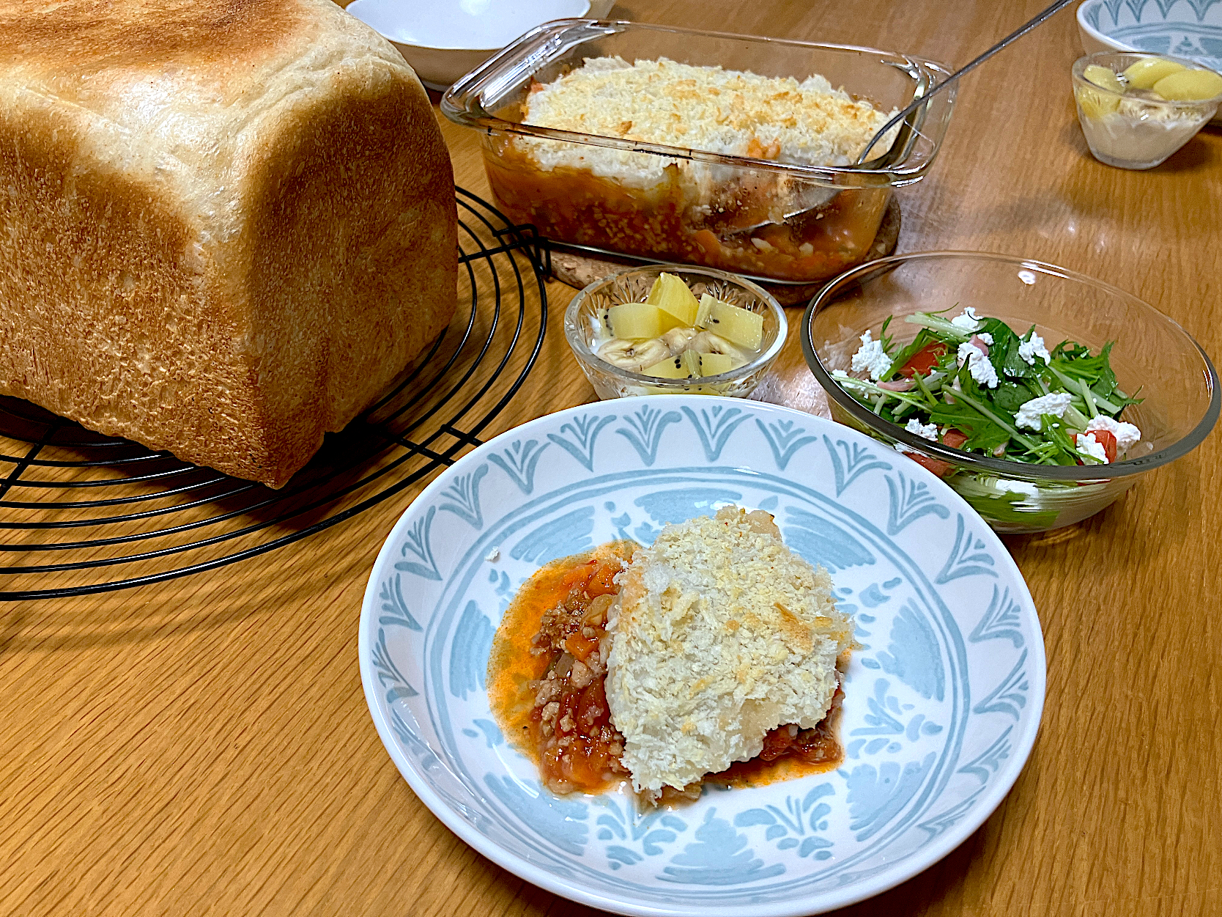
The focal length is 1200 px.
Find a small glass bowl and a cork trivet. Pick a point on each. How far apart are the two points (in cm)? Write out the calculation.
Small glass bowl: pixel (638, 294), depth ≈ 53.5 cm
Cork trivet: pixel (781, 291), depth ≈ 57.4 cm
Offset in the image plane ≈ 7.0 cm
Depth offset = 57.4 − 53.5 = 3.9 cm
Total distance = √(offset in the image plane² + depth offset²) = √(7.0² + 3.9²) = 8.0 cm
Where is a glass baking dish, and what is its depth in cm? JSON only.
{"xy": [698, 181], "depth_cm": 54.2}
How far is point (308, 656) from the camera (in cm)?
42.0
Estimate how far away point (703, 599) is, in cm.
39.1
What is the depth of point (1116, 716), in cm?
40.4
